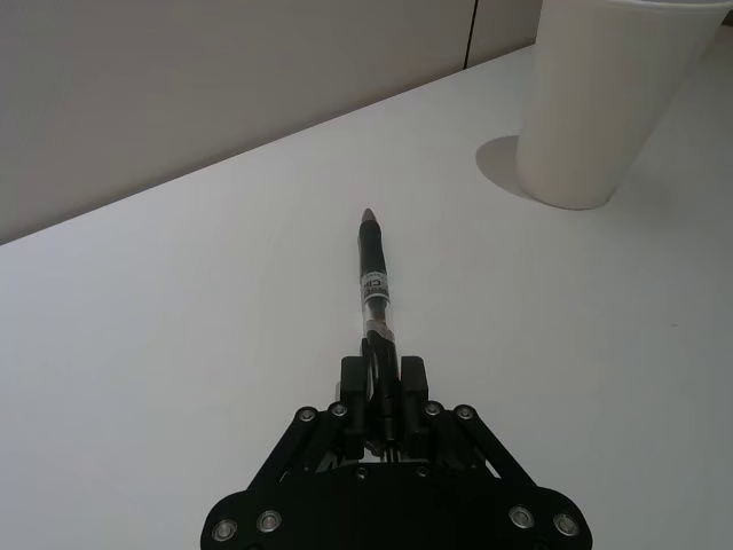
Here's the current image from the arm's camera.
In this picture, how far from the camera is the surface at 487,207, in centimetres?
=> 25 centimetres
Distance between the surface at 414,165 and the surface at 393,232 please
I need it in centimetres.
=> 7 centimetres
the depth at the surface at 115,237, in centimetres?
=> 22 centimetres
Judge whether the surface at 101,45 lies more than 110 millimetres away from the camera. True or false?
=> True
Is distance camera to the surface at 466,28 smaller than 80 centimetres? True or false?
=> True
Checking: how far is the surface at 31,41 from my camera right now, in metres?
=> 0.20 metres
